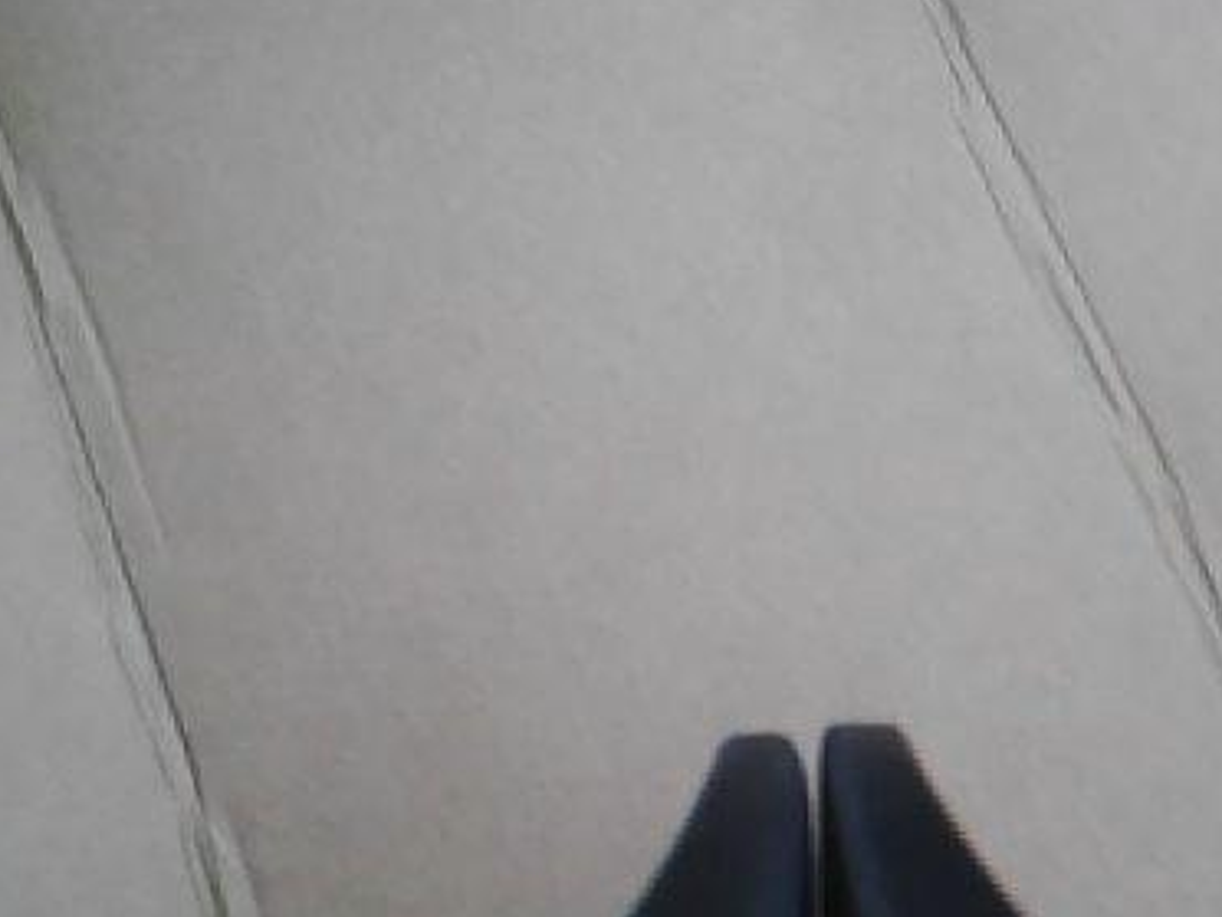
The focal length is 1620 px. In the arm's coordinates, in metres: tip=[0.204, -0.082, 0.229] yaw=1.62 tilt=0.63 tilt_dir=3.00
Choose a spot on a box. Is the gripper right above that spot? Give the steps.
Box: pixel (579, 376)
Spot straight below the gripper: (682, 848)
Offset right in the picture ≈ -0.018 m
Offset up in the picture ≈ 0.083 m
Picture right, in the arm's axes = (cos(yaw), sin(yaw)) = (cos(1.62), sin(1.62)) = (-0.049, 0.999)
Picture up, in the arm's axes = (-sin(yaw), cos(yaw)) = (-0.999, -0.049)
Move = offset right · picture right + offset up · picture up = -0.018 · (-0.049, 0.999) + 0.083 · (-0.999, -0.049) = (-0.082, -0.022) m
Goal = tip + move = (0.204, -0.082) + (-0.082, -0.022) = (0.122, -0.104) m
Length of the move = √((-0.082)² + (-0.022)²) = 0.085 m
Lined up (within 0.02 m)? 0.085 ≥ 0.02, so no
